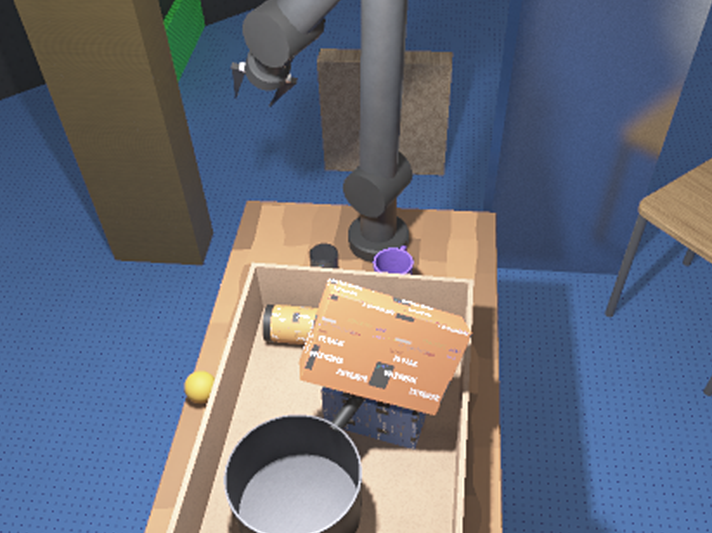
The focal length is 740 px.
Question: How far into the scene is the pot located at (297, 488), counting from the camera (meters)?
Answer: 1.16

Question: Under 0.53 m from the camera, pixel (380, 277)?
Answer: no

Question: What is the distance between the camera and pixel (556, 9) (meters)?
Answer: 1.89

